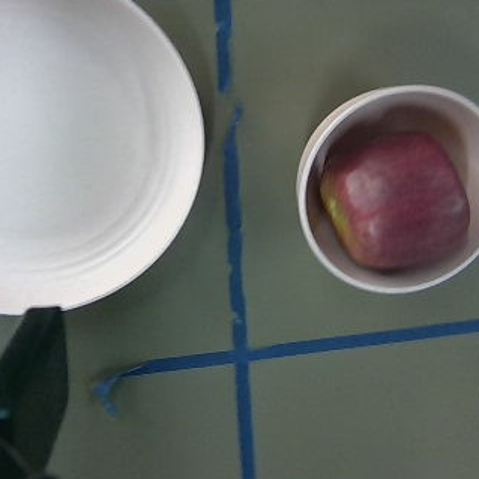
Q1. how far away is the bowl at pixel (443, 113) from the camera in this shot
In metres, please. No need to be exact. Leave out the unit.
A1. 0.39

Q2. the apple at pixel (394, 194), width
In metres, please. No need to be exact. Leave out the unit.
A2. 0.07

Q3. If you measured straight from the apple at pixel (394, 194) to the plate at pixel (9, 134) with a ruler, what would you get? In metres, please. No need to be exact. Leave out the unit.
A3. 0.21

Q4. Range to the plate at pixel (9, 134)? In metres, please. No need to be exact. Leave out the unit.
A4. 0.39

